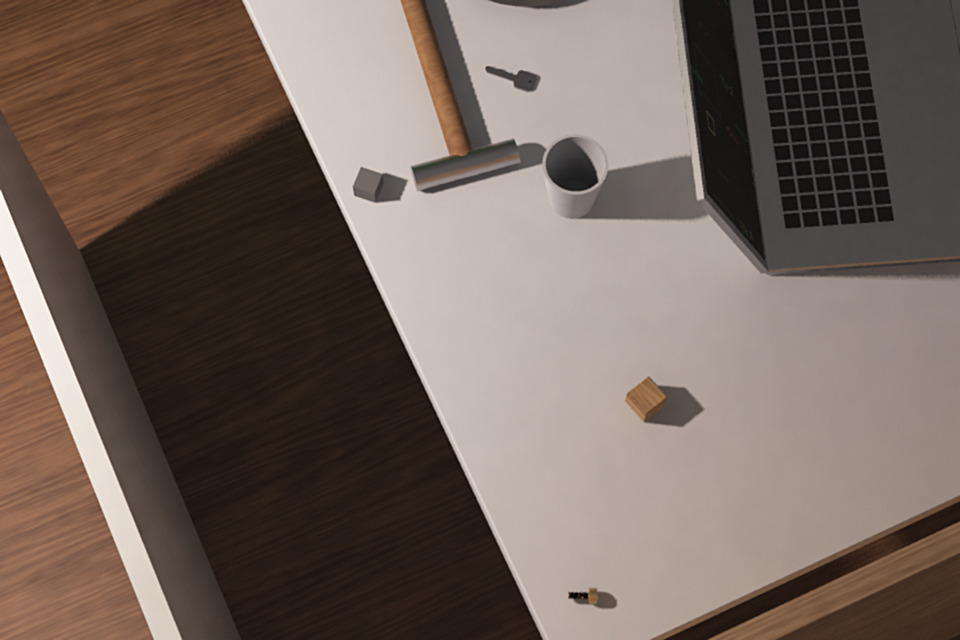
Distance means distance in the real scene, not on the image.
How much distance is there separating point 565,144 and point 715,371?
10.65 inches

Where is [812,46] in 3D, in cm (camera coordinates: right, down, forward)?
(35.0, -28.8, 192.7)

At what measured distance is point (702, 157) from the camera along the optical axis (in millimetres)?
1675

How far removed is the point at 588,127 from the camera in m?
1.909

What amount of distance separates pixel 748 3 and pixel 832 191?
0.230 meters

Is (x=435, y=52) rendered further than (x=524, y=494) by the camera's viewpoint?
Yes

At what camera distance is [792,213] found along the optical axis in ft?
6.107

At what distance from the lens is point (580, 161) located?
1851 mm

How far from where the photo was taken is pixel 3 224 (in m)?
1.579

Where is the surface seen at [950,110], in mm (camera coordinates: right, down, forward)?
(488, -218, 1901)

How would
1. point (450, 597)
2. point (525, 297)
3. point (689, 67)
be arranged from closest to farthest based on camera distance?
point (689, 67)
point (525, 297)
point (450, 597)

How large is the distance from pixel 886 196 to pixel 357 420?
851 mm

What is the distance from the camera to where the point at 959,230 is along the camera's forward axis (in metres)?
1.856

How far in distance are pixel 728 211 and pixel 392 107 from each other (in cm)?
39.6

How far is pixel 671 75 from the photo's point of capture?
1.929 m

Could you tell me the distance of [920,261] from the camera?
184.7 cm

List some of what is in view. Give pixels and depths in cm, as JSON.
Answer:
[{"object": "cube", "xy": [646, 399], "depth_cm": 177.9}, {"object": "cup", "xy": [574, 174], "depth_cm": 187.6}]

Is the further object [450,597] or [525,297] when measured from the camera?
[450,597]
